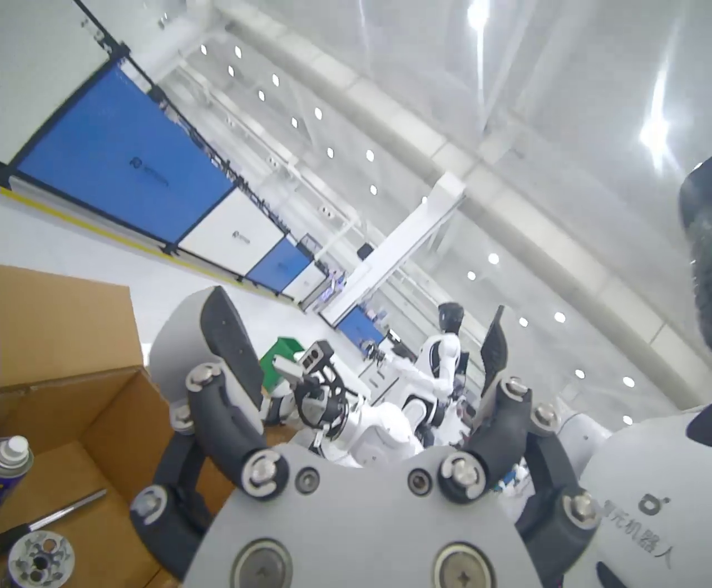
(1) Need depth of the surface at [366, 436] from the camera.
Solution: about 16.4 in
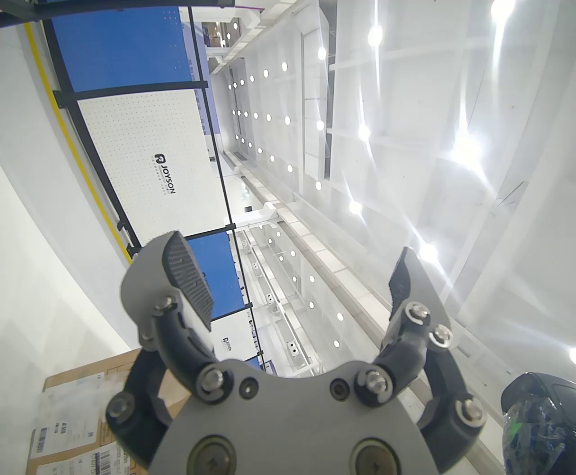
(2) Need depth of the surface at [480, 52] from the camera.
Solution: about 99.0 in
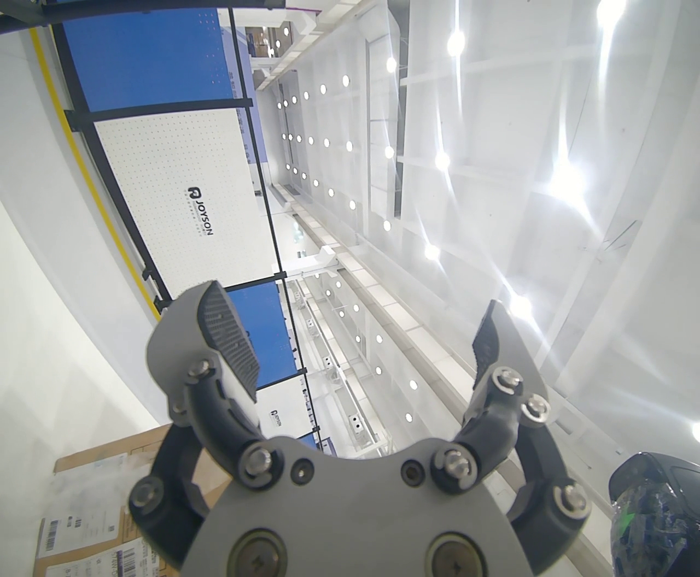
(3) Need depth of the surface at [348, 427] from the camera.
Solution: about 249.2 in
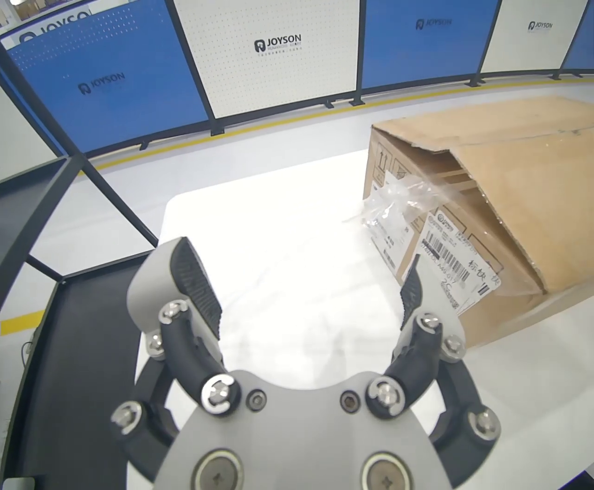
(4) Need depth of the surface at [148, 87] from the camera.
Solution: about 72.2 in
